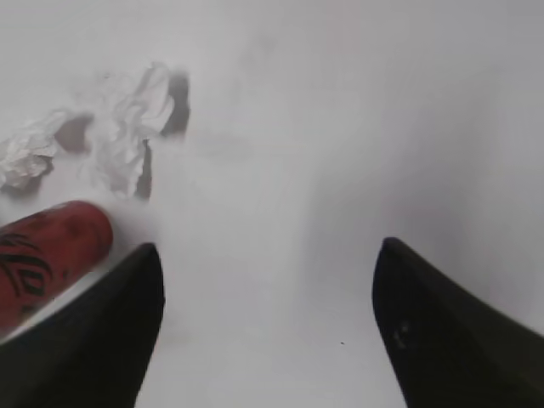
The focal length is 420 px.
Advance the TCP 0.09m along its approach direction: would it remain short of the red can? Yes
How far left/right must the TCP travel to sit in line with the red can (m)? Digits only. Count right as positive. -0.127
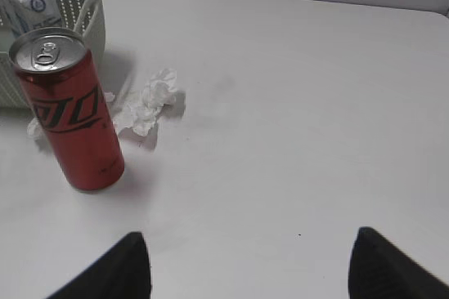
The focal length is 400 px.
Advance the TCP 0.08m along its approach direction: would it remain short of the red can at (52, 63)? Yes
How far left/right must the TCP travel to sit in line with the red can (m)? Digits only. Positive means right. -0.136
